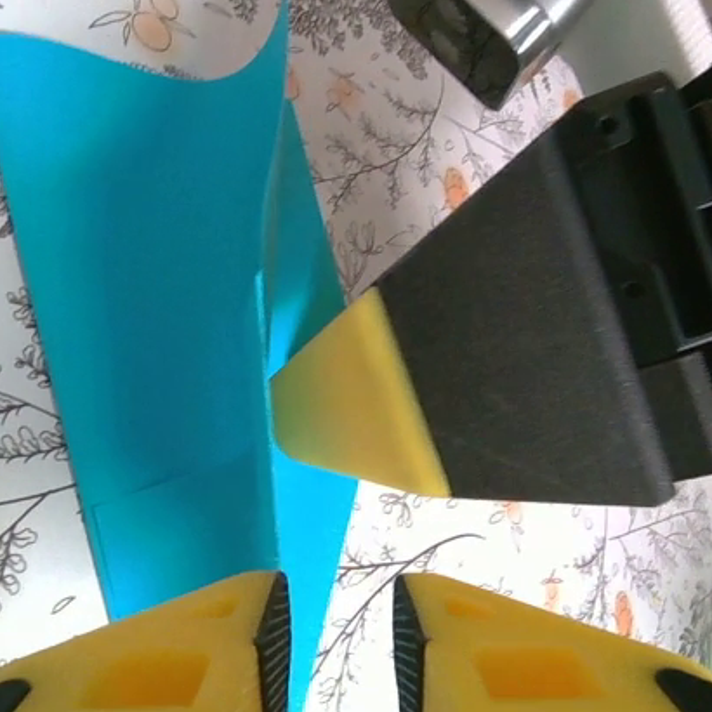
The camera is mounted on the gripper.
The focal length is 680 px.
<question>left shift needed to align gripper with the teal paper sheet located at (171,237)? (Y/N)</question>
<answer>Y</answer>
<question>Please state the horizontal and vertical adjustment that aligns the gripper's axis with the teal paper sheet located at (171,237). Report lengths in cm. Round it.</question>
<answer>Left: 4cm and up: 3cm.</answer>
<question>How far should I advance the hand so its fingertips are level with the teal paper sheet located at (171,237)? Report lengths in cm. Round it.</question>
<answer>Approximately 9cm.</answer>
